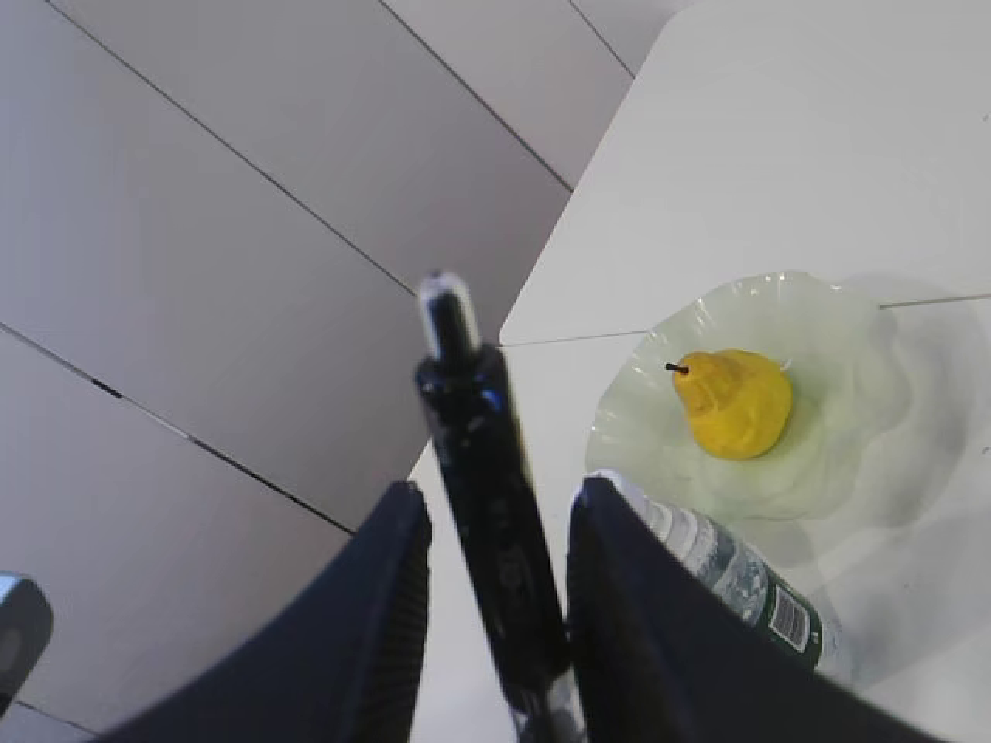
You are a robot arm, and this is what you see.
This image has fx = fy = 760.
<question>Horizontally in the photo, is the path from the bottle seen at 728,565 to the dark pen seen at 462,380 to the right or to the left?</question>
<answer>left</answer>
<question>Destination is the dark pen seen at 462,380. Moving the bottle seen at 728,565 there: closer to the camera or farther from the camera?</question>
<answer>closer</answer>
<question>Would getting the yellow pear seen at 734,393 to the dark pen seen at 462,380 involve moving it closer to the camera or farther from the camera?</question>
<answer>closer</answer>
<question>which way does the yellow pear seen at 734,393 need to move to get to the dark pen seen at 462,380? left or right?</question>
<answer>left</answer>
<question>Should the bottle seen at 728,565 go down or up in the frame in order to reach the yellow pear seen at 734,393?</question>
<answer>up</answer>
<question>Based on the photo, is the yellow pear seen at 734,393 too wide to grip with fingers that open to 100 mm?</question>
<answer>no</answer>
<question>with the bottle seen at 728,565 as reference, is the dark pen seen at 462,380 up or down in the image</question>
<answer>up</answer>
